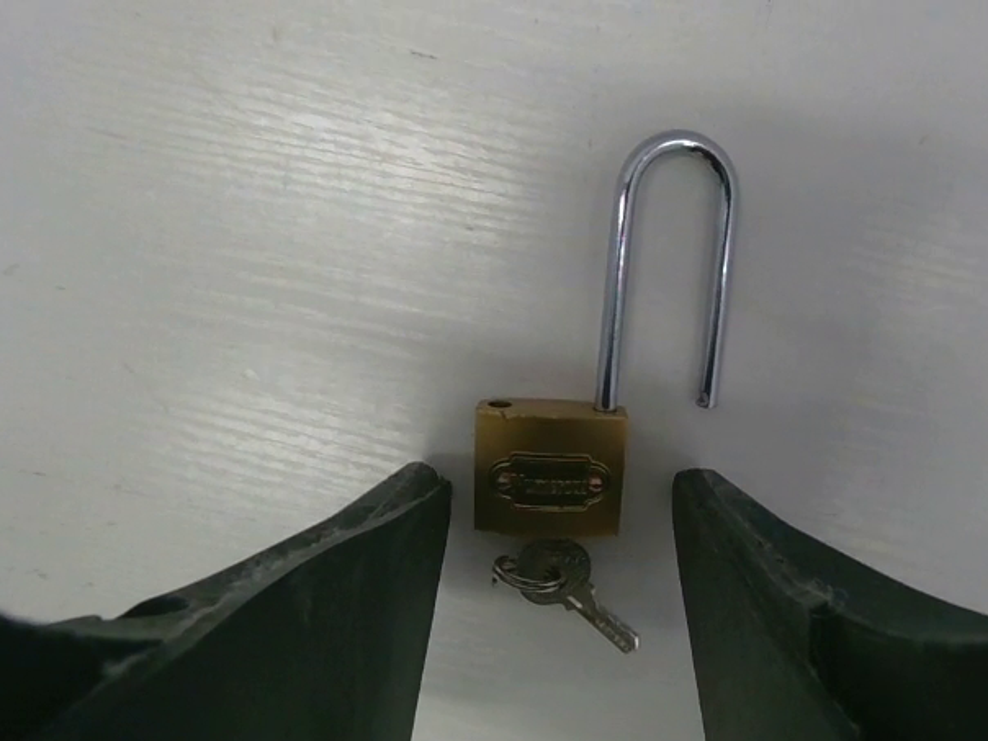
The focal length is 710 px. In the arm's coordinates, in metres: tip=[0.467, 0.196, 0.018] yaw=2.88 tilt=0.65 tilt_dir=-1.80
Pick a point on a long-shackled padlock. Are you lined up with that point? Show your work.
Long-shackled padlock: pixel (550, 471)
Where the gripper would land, going straight down: (558, 475)
Gap right in the image ≈ -0.001 m
Gap up in the image ≈ 0.004 m
Image right, in the arm's axes = (cos(yaw), sin(yaw)) = (cos(2.88), sin(2.88)) = (-0.966, 0.259)
Image up, in the arm's axes = (-sin(yaw), cos(yaw)) = (-0.259, -0.966)
Move = gap right × image right + gap up × image up = -0.001 × (-0.966, 0.259) + 0.004 × (-0.259, -0.966) = (0.000, -0.004) m
Goal = tip + move = (0.467, 0.196) + (0.000, -0.004) = (0.467, 0.192) m
Length of the move = √(0.000² + (-0.004)²) = 0.004 m
Lined up (within 0.02 m)? 0.004 < 0.02, so yes
